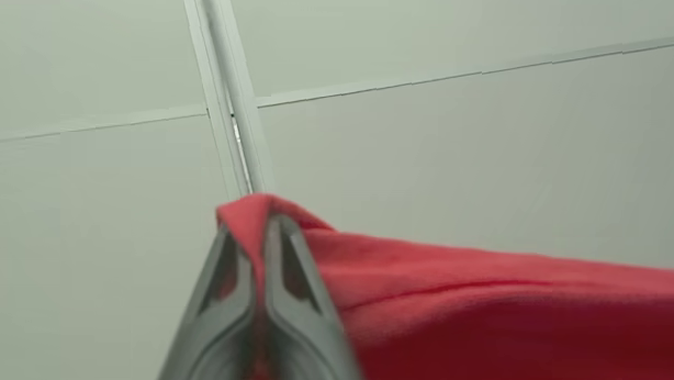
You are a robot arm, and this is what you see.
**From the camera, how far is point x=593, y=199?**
~84.2 centimetres

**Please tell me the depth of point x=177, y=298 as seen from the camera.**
~67.1 centimetres

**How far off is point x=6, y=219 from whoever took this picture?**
~65.7 centimetres

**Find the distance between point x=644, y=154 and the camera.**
~88.7 centimetres

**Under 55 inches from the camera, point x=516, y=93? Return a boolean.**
True

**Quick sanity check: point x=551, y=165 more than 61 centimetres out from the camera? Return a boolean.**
True

